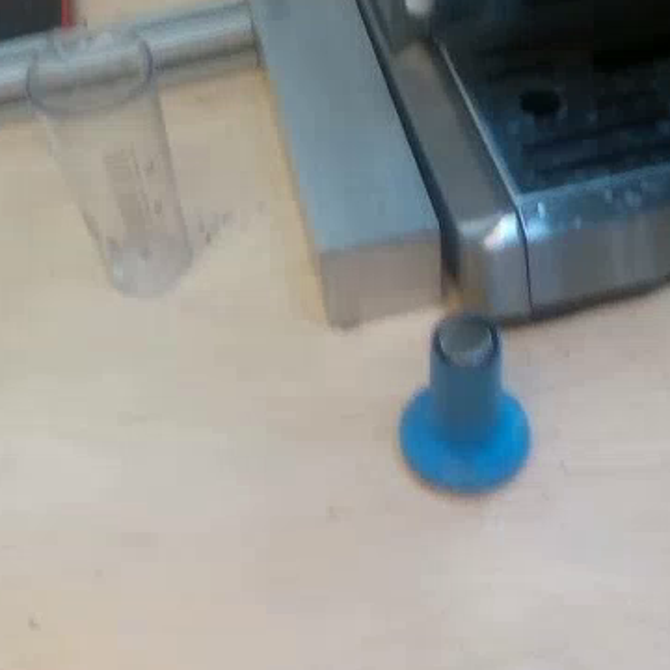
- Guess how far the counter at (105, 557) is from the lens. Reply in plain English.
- The counter lies at roughly 44 cm from the camera.
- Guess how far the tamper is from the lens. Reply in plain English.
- The tamper lies at roughly 41 cm from the camera.
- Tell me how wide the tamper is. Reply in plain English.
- For the tamper, the width is 4 cm.
